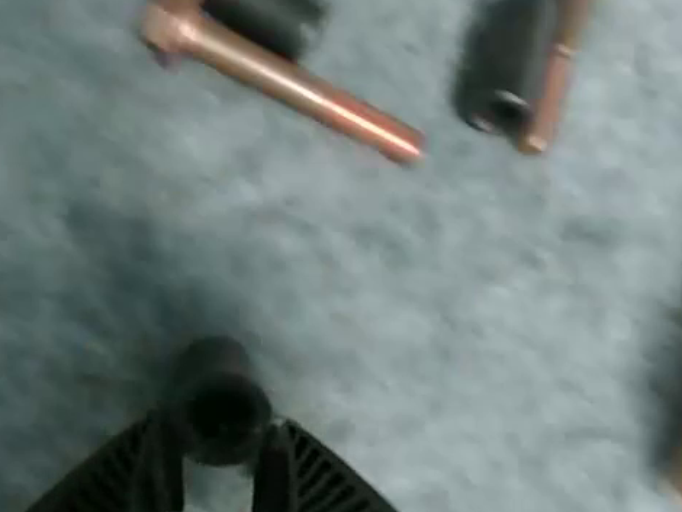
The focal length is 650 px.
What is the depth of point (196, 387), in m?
0.115
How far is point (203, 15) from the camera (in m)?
0.146
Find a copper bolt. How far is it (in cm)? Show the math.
Location: (176, 28)
Edges: (146, 7), (421, 133)
Span in the image = √((421 − 146)² + (133 − 7)²) = 302 px
Real span ≈ 7.1 cm
Distance from the camera = focal length × real span / span in the image = 650 × 7.1 / 302 = 15.3 cm
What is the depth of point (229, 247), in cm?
14.8
